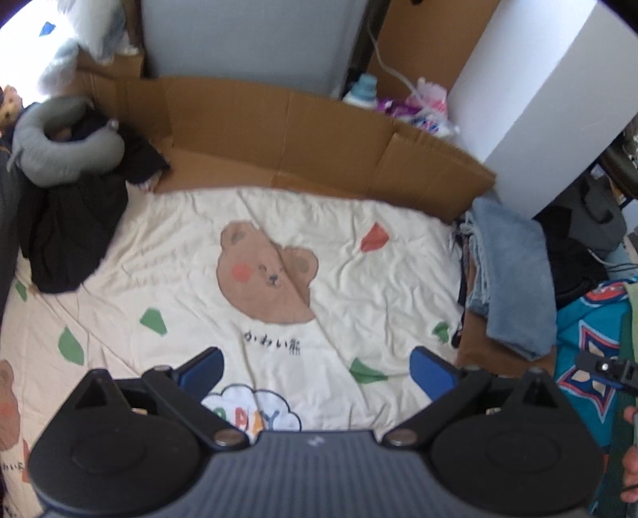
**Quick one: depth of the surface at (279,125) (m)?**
The surface at (279,125) sits about 0.552m away.

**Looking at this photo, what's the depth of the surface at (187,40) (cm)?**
Somewhere near 40.4cm.

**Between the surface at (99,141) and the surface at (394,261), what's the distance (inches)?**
roughly 26.8in

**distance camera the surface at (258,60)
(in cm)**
Looks like 45.4cm.

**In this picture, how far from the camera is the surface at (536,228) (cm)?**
Estimated at 53.8cm.

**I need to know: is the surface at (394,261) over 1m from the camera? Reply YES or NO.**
NO

